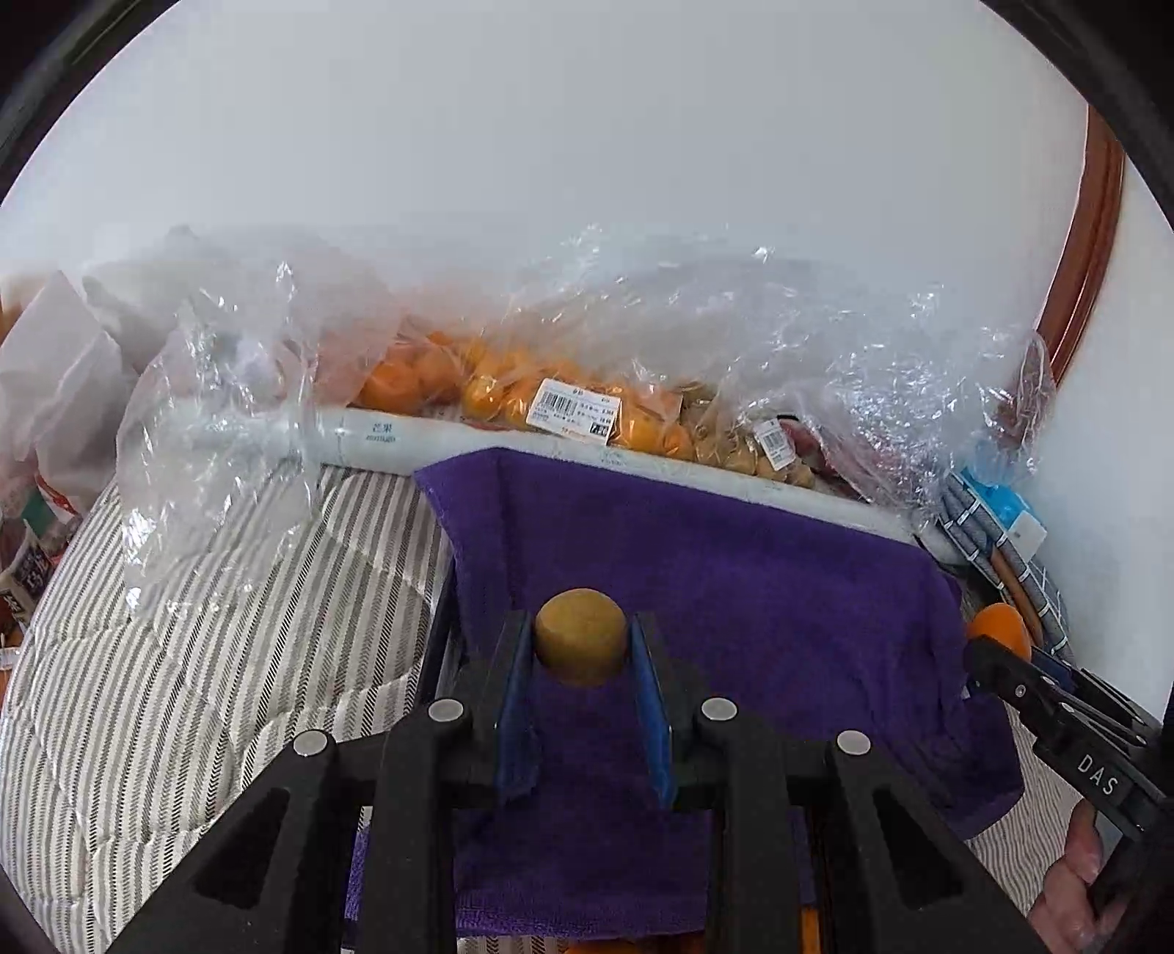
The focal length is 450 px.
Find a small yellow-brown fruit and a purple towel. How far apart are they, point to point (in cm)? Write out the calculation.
Small yellow-brown fruit: at (580, 627), depth ≈ 11.2 cm
Purple towel: at (825, 627), depth ≈ 22.8 cm
Difference across the image ≈ 14.8 cm
Depth difference = 22.8 − 11.2 = 11.6 cm
Total distance = √(difference across the image² + depth difference²) = √(14.8² + 11.6²) = 18.8 cm
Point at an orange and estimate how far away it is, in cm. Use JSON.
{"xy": [393, 385], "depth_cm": 27.0}
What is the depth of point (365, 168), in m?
0.244
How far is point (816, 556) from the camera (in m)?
0.259
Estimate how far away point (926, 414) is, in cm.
27.9
